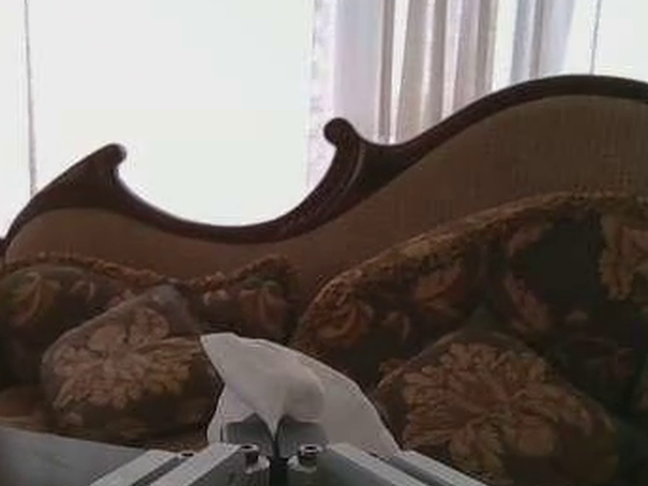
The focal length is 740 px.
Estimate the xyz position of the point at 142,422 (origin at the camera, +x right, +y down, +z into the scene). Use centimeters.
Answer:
(-31.2, 31.0, 123.3)

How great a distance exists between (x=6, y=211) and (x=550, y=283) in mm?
1795

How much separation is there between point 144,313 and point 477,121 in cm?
78.8

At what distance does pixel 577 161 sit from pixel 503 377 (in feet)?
1.65

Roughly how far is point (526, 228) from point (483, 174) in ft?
0.73

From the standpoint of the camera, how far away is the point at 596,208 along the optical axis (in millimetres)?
1336

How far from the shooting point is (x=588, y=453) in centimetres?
117.6

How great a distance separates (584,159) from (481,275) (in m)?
0.34

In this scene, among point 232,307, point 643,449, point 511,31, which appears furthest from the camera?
point 511,31

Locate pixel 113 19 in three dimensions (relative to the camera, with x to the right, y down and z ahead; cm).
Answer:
(-63.9, -68.1, 220.1)

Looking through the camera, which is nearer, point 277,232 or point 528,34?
point 277,232

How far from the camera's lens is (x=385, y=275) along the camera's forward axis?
1.42 m

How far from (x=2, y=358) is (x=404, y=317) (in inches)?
33.19

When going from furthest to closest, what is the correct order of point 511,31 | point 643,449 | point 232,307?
point 511,31 > point 232,307 > point 643,449

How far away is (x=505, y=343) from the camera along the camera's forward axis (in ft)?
4.26

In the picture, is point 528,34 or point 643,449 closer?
point 643,449

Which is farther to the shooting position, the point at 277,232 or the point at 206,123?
the point at 206,123

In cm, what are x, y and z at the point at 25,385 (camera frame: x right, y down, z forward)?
(-63.2, 30.2, 149.3)

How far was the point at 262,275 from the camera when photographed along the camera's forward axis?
150.6 cm

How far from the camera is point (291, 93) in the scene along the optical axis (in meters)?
2.18

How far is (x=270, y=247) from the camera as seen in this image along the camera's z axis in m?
1.64

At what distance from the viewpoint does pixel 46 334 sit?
1.47 meters

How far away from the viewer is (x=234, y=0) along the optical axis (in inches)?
84.54
